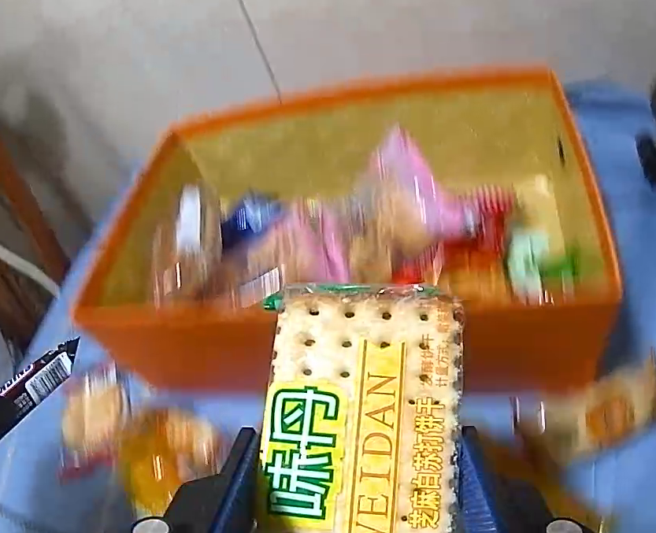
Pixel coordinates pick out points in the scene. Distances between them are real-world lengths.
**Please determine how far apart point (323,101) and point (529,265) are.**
Just about 21.0 cm.

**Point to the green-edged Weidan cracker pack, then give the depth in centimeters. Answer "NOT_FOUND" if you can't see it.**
(358,473), 10.0 cm

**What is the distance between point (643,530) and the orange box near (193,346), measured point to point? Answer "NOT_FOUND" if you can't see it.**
It's about 29.4 cm.

